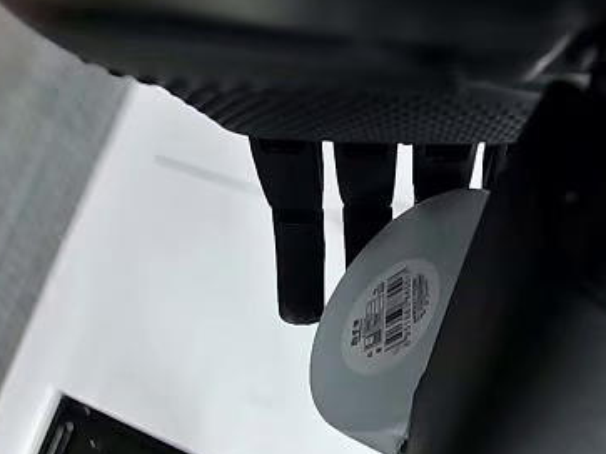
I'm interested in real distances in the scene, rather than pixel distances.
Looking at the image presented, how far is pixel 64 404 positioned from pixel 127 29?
913 mm

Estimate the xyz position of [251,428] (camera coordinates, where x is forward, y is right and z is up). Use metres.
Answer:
(0.708, -0.074, -0.286)

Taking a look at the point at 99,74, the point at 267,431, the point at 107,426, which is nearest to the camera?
the point at 267,431

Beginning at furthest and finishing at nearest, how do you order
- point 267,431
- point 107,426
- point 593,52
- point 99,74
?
1. point 99,74
2. point 107,426
3. point 267,431
4. point 593,52

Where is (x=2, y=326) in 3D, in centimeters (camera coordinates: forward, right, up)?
(88.0, -46.3, -16.2)

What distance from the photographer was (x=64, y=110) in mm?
886

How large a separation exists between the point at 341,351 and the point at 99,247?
856 mm

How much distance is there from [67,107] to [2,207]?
180mm

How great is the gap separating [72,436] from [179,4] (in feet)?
2.988

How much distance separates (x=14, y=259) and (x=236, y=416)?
428 mm

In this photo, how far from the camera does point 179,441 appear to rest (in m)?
0.747

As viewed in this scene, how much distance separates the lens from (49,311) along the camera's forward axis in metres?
0.905

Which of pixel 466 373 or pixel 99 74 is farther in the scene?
pixel 99 74

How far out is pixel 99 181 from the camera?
94.1 cm

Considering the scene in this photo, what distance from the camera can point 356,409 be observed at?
10.0cm

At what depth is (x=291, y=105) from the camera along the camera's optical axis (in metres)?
0.090

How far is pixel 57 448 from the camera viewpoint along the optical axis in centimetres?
82.7

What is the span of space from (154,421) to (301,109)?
782 mm

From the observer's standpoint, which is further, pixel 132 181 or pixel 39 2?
pixel 132 181

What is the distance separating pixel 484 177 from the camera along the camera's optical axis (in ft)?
0.449

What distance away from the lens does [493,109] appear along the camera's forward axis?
79 mm

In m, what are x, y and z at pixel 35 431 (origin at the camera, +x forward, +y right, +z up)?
(0.851, -0.417, -0.327)
